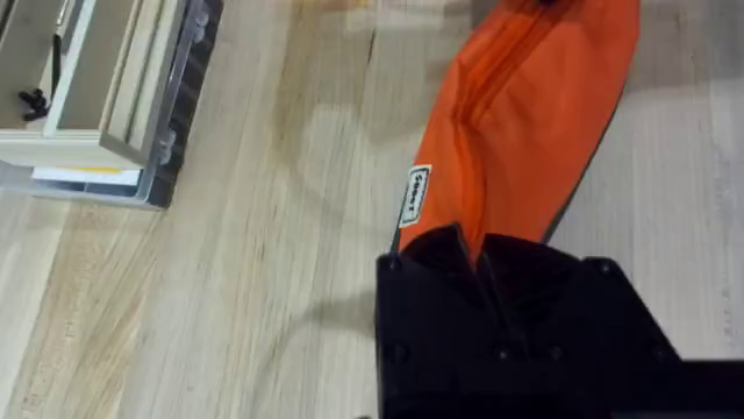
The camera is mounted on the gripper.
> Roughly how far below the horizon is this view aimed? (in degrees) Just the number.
71
